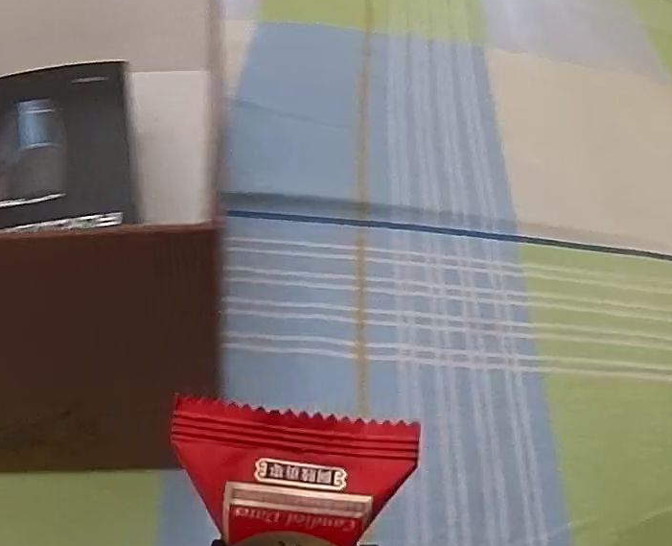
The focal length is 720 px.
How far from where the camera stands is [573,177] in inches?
14.45

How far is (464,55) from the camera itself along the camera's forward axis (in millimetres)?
433

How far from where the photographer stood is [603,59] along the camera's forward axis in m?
0.462

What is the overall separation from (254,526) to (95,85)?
0.237 m

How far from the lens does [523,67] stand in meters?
0.434

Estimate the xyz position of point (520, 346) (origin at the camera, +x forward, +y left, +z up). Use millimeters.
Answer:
(287, -76, -29)

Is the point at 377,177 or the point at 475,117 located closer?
the point at 377,177

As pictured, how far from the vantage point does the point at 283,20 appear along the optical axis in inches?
17.11

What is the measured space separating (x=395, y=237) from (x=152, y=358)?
16.2 cm

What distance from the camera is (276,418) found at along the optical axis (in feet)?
0.420

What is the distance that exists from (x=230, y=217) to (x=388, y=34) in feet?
0.638

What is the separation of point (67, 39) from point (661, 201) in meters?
0.334

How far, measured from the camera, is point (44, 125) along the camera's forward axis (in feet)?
0.905

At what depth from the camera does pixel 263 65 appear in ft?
1.308

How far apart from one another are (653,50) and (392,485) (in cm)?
48.2

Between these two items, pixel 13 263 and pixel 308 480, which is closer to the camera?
pixel 308 480

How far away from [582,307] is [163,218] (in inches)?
7.45

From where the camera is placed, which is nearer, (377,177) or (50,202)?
(50,202)

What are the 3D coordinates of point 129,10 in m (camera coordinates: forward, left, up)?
(0.348, 0.105, 0.141)

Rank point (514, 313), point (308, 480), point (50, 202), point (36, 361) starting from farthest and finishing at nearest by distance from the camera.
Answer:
point (514, 313)
point (50, 202)
point (36, 361)
point (308, 480)

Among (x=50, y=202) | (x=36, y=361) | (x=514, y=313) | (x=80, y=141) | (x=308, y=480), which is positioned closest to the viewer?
(x=308, y=480)

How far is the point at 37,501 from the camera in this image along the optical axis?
0.216 metres

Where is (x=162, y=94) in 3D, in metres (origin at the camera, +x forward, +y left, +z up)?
(0.367, 0.091, 0.097)
